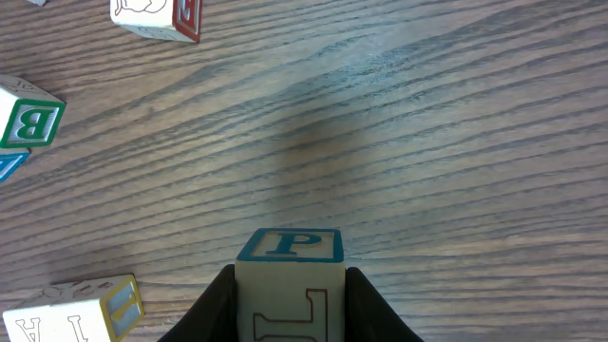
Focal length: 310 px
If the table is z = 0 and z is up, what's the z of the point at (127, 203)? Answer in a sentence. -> Its height is 0.0 cm.
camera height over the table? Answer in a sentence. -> It's 17.2 cm up.
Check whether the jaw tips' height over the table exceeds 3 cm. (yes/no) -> yes
